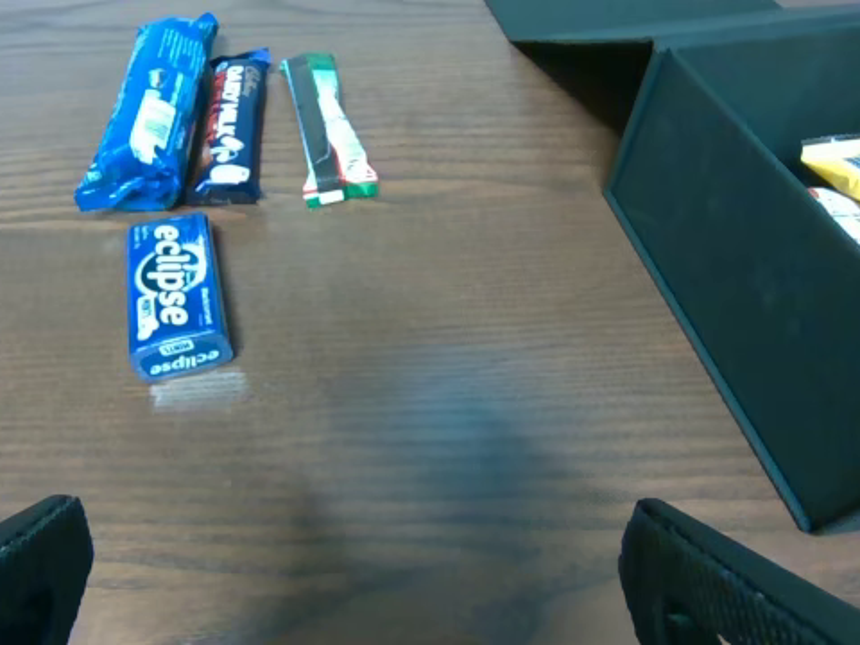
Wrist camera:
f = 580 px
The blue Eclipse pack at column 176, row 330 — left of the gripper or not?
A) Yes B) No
A
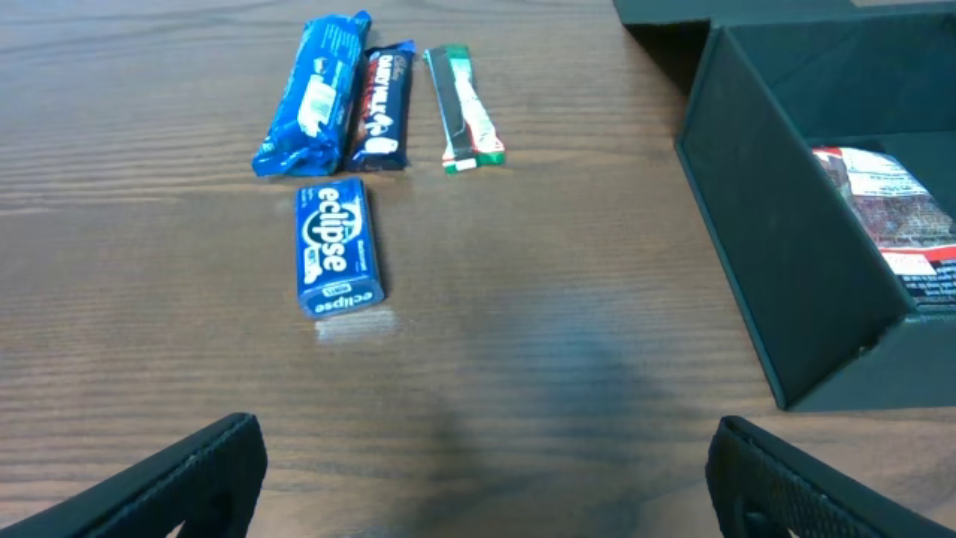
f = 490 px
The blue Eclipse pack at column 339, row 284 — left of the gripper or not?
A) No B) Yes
B
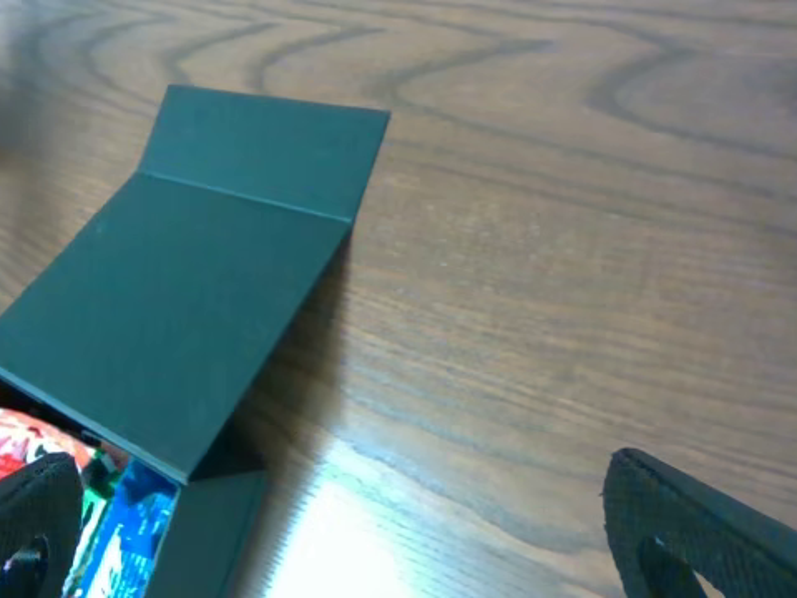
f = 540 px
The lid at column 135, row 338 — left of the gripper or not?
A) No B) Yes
B
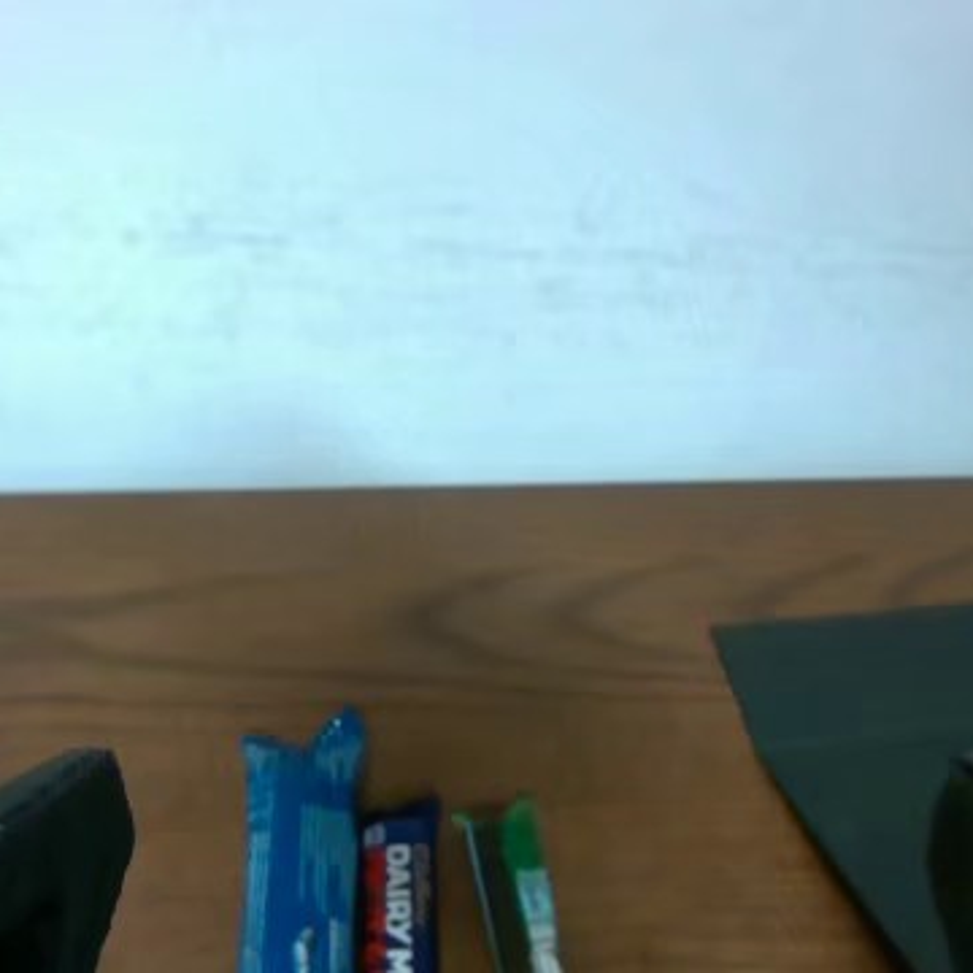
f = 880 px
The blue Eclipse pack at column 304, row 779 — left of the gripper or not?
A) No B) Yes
B
